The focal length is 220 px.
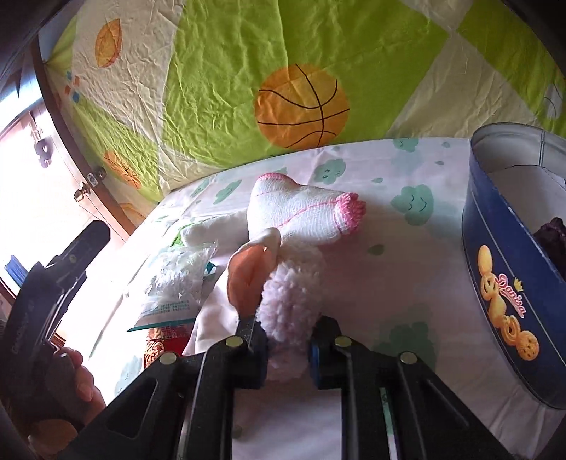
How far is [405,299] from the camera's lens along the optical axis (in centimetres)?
12.7

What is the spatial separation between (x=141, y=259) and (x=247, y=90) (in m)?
0.34

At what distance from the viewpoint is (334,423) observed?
0.09m

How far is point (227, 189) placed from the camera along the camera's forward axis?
1.244 ft

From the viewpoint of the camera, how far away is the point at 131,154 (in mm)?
434

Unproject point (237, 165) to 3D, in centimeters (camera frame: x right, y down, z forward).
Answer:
(-9.8, -15.9, 41.3)

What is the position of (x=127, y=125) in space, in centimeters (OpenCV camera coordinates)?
(-38.0, -28.4, 35.9)

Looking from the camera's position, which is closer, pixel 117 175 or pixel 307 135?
pixel 307 135

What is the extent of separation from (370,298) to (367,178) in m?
0.16

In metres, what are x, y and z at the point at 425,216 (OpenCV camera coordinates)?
(0.126, -0.025, 0.166)

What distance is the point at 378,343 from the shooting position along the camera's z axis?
0.11 meters

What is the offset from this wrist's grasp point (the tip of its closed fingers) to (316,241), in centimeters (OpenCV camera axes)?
(2.0, -3.8, 2.0)

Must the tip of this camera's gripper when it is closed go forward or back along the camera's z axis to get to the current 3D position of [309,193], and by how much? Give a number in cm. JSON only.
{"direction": "forward", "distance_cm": 3.5}

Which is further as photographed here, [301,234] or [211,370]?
[301,234]

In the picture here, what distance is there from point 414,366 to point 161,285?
0.542ft

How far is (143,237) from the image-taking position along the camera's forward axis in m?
0.40

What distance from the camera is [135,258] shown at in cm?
35.0

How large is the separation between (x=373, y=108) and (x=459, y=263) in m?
0.24

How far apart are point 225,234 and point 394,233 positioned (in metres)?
0.16

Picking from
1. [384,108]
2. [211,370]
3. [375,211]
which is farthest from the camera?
[384,108]

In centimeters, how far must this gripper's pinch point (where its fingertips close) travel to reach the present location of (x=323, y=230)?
5.3

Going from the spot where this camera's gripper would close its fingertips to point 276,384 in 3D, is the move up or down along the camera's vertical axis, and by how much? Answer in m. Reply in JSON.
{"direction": "down", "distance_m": 0.054}

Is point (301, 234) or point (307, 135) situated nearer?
point (301, 234)

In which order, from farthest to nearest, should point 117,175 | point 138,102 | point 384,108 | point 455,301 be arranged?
point 117,175 → point 138,102 → point 384,108 → point 455,301

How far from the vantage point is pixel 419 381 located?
53 millimetres

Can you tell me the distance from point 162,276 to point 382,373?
0.16m

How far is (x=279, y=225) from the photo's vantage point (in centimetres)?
16.8
